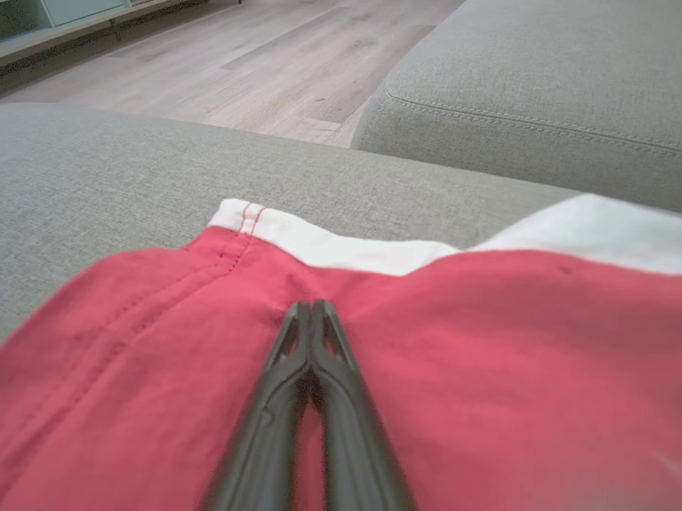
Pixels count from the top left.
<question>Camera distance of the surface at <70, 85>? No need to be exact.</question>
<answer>1.44 meters or so.</answer>
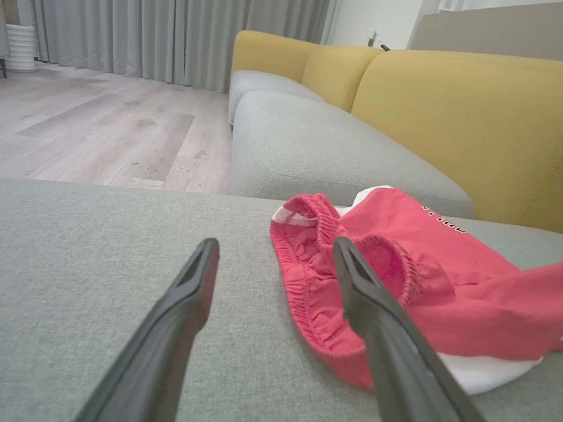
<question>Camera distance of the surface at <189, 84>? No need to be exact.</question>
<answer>3.25 meters or so.</answer>
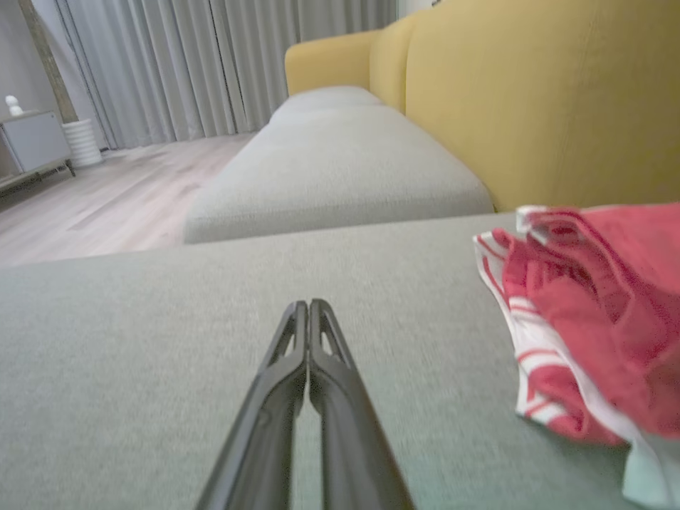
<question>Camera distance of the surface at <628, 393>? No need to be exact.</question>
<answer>0.15 meters or so.</answer>
